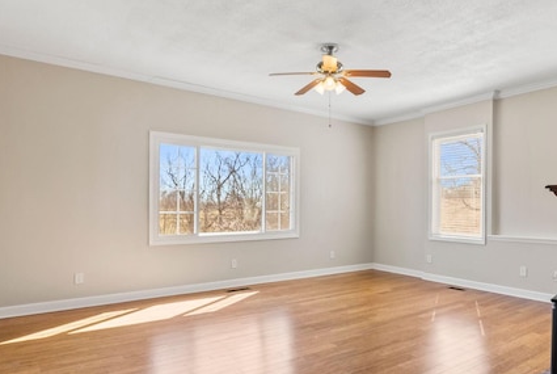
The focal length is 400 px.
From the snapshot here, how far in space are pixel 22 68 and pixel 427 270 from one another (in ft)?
19.4

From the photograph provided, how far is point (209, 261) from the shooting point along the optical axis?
5.63 metres

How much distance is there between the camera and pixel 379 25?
3477 mm

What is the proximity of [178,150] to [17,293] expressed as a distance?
7.84ft

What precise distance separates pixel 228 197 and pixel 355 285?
7.50ft

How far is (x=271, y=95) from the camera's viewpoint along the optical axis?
5.88 m

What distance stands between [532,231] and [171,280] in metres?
4.78

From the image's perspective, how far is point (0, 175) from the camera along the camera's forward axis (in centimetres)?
447

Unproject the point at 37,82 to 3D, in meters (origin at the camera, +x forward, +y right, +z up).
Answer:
(4.69, -2.58, 1.12)

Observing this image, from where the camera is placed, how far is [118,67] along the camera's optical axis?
5004 millimetres

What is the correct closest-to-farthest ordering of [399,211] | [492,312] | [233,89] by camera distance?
[492,312]
[233,89]
[399,211]

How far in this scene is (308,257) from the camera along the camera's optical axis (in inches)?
257

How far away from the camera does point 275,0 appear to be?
3.18 metres

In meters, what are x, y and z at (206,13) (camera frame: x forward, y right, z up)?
(3.47, -0.58, 1.43)

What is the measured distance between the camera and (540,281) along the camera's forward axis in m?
4.69

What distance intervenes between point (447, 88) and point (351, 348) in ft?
12.1

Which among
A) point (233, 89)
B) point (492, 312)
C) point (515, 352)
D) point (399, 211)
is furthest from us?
point (399, 211)

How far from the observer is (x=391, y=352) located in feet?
10.3

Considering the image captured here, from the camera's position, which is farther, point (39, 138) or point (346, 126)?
point (346, 126)

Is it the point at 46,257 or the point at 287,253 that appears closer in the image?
the point at 46,257

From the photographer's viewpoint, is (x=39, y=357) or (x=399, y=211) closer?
(x=39, y=357)

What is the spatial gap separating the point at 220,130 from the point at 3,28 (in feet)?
8.37

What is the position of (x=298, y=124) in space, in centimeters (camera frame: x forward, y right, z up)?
(652, 35, 101)
